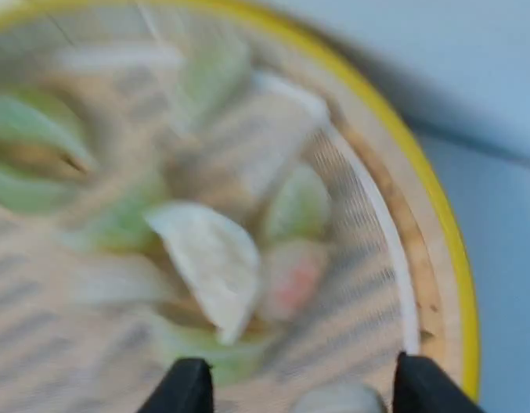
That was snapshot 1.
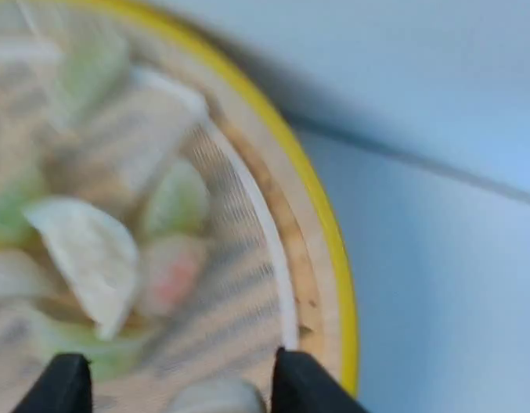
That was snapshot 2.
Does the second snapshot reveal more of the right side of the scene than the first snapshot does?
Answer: Yes
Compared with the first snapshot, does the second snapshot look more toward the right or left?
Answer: Right
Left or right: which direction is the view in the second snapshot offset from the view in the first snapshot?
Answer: Right
